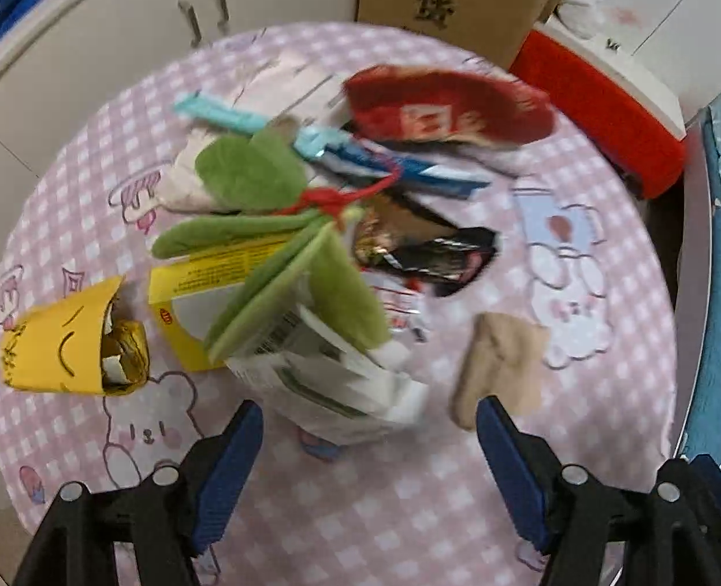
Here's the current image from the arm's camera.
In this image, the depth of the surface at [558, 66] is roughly 87.4 centimeters.
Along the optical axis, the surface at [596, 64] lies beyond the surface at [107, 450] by 63.9 centimeters.
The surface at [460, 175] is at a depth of 19.3 centimeters.
